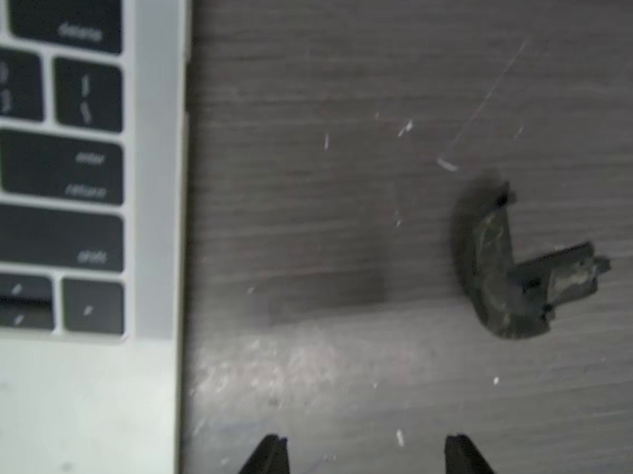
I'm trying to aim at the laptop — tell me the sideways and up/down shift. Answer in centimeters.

left: 8.9, then up: 9.5

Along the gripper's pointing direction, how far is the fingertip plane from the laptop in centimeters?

4.5

